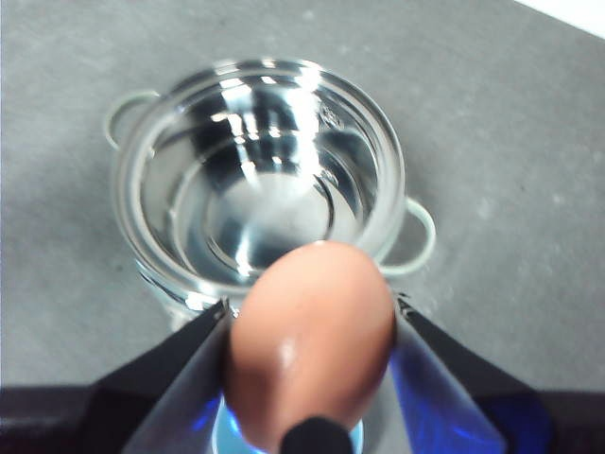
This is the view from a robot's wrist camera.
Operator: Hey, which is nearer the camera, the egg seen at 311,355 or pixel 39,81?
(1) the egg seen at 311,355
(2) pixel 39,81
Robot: (1)
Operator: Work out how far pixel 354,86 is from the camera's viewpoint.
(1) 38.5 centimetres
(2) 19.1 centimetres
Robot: (1)
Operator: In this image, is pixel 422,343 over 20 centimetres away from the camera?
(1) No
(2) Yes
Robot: (1)
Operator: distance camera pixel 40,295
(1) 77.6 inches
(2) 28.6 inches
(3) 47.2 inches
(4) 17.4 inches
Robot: (4)
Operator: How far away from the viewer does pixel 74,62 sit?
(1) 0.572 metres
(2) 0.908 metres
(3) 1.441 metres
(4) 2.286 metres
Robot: (1)
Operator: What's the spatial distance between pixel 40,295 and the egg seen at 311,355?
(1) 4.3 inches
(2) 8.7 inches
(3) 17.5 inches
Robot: (3)
